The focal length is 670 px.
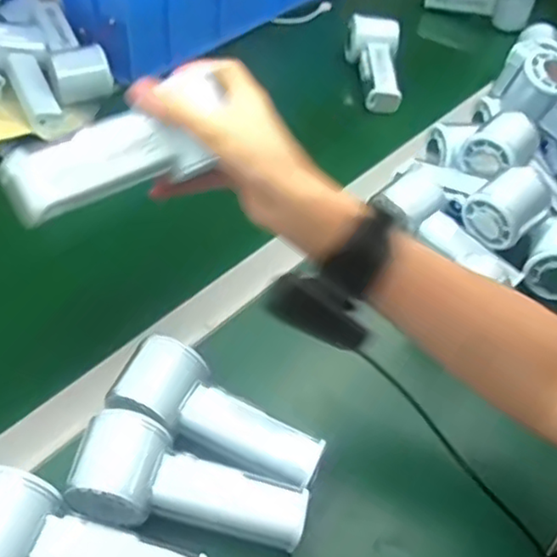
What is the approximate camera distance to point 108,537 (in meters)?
0.398

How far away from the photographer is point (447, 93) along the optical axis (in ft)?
3.992

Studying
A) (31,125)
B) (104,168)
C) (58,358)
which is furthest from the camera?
(31,125)

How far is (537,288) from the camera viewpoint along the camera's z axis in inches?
24.55

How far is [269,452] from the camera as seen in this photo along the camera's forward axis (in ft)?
1.498

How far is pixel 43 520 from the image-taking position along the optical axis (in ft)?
1.287

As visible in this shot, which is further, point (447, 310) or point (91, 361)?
point (91, 361)

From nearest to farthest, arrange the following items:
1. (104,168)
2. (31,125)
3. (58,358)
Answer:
(104,168), (58,358), (31,125)

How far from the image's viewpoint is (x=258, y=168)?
0.422 m

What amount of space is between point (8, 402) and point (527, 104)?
0.596 m

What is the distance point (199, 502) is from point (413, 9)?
38.13 inches

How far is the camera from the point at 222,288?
57.0cm

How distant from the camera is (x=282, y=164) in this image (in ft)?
1.385

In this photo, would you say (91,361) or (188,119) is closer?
(188,119)

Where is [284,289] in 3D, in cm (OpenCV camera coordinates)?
(0.4, 0.8, 43.2)

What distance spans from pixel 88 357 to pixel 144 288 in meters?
0.085

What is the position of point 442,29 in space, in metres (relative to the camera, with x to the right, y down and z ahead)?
(0.263, -0.398, 1.101)

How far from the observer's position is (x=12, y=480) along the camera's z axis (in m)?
0.390

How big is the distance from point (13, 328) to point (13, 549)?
276mm

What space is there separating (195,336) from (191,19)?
0.448 meters

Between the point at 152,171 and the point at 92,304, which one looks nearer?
the point at 152,171

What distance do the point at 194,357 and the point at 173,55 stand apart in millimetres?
476

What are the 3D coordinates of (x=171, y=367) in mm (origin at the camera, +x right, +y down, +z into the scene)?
(-75, 63, 467)
